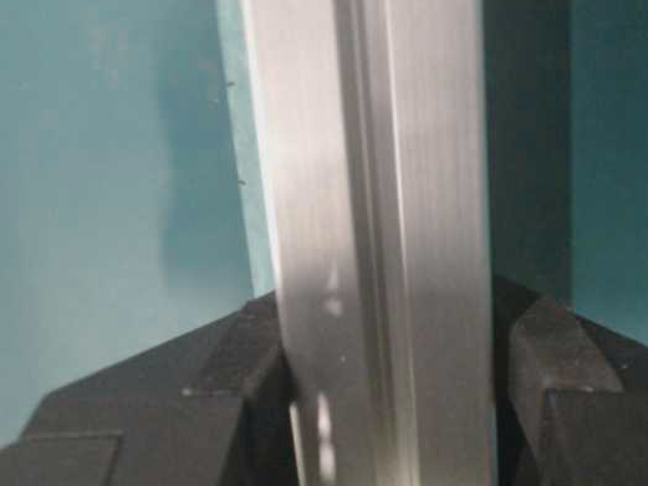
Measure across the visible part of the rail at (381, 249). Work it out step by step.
True size ≈ 3.0 cm
Opposite edges: (272, 253), (488, 246)
Size in pixels = √((488 − 272)² + (253 − 246)²) = 216 px
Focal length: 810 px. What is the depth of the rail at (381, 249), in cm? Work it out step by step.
Depth = focal length × true size ÷ size in pixels = 810 × 3.0 ÷ 216 = 11.2 cm
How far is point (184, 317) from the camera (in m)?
0.178
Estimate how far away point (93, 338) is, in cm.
17.9
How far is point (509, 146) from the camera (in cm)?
16.2
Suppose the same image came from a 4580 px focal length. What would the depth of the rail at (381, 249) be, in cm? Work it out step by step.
Depth = focal length × true size ÷ size in pixels = 4580 × 3.0 ÷ 216 = 63.6 cm
